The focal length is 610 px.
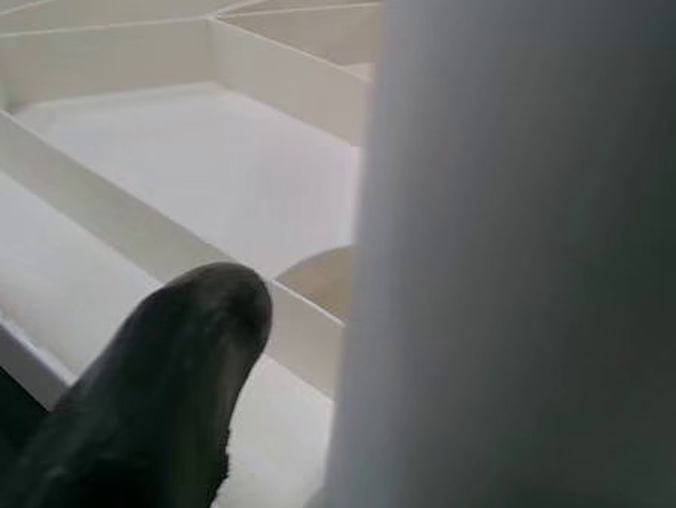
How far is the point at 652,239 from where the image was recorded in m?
0.099

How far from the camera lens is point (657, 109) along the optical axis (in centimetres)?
9.1

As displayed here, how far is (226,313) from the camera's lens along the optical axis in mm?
80

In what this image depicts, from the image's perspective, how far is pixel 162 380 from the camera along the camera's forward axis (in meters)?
0.068

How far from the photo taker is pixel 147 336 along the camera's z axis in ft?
0.249

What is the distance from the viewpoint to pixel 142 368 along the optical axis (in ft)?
0.227

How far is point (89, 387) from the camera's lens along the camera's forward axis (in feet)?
0.237
